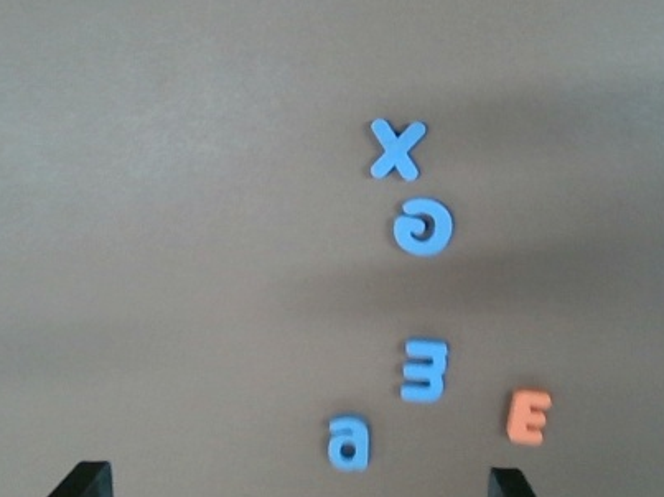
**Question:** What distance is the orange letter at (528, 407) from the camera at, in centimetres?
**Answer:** 38.4 cm

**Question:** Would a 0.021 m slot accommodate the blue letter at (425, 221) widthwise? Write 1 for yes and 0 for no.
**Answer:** 0

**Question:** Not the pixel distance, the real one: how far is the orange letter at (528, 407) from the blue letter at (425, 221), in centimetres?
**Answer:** 12.9 cm

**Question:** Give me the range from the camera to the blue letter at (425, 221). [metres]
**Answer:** 0.368 m

